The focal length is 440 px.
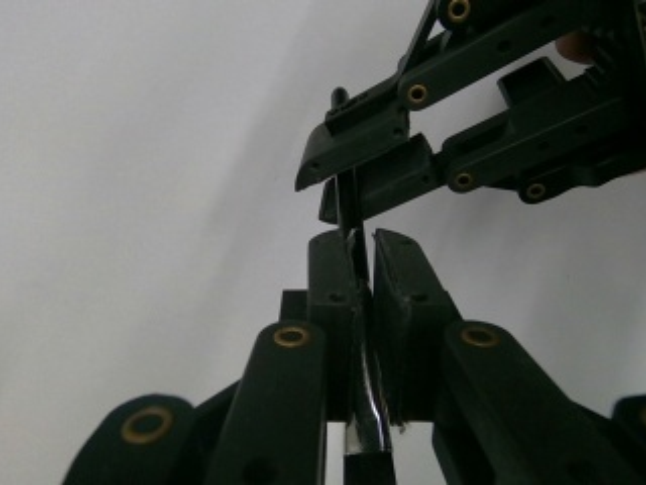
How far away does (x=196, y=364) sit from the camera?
19.6 cm

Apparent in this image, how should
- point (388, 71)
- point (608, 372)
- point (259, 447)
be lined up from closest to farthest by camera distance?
1. point (259, 447)
2. point (608, 372)
3. point (388, 71)

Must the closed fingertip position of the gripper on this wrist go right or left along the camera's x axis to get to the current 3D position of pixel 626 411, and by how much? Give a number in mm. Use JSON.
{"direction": "right", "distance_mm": 33}

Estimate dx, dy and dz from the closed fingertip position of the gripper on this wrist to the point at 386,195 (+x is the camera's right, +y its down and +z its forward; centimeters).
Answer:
(1.2, -2.3, 2.6)

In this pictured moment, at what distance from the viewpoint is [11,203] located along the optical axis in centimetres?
22.2

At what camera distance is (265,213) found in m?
0.212

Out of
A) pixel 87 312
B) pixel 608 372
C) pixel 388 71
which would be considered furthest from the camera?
pixel 388 71

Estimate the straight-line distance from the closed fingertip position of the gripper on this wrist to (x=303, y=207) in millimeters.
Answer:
102

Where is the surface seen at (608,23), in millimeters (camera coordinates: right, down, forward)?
(71, -54, 109)

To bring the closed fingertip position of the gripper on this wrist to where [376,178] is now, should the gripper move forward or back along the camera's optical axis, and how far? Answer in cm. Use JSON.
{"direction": "forward", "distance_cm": 2.8}

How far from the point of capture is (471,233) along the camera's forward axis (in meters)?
0.203

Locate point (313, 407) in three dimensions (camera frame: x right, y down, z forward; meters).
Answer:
(-0.001, 0.021, 0.057)

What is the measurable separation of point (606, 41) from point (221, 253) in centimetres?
16.5

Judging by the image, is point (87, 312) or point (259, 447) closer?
point (259, 447)

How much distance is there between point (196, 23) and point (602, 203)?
22.8 cm

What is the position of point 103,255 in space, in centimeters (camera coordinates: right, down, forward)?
(-10.7, 0.6, 21.2)

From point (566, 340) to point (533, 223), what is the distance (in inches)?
2.09

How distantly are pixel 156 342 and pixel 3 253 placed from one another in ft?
0.310

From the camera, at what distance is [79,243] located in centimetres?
21.4

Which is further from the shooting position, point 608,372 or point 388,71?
point 388,71

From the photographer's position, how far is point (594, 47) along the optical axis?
119 millimetres

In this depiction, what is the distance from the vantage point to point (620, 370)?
0.184 meters

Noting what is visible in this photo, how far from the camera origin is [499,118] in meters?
0.133

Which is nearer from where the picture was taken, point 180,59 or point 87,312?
point 87,312

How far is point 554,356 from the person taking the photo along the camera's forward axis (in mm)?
187

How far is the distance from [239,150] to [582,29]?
6.05 inches

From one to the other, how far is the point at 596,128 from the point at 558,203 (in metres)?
0.092
